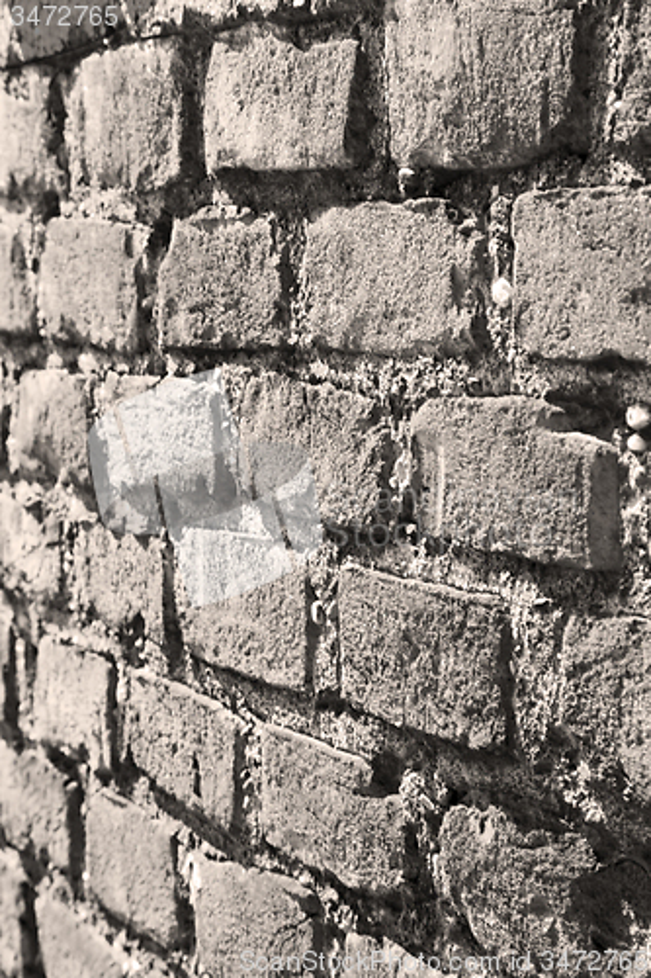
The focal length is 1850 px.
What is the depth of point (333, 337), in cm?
102.9
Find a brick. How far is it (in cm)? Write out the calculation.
Location: (519, 482)
Opposite edges: (413, 427), (618, 533)
Size in the image = √((618 - 413)² + (533 - 427)²) = 231 px
Actual size ≈ 11.5 cm
Distance from the camera = focal length × actual size / size in the image = 1850 × 11.5 / 231 = 92.1 cm
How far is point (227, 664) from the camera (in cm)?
116.2
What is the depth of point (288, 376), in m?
1.077
